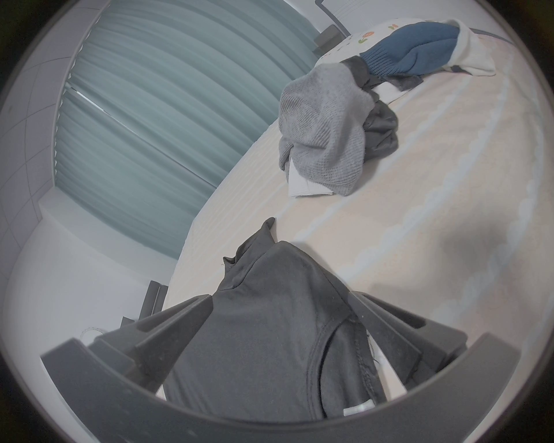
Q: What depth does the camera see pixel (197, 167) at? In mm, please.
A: 1290
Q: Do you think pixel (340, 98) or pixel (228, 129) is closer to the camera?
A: pixel (340, 98)
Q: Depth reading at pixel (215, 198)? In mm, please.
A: 929
